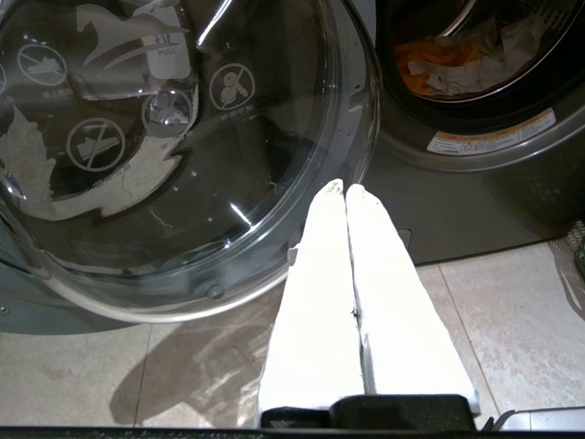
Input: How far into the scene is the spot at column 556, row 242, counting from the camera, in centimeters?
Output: 93.0 cm
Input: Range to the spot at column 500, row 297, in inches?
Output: 33.5 in
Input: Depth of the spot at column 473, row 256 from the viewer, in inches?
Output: 36.5 in
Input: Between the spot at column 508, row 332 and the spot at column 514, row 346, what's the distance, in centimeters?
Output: 3.0 cm
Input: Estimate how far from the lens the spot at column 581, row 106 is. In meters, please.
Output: 0.688 m
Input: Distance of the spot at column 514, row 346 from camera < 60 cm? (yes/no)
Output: No
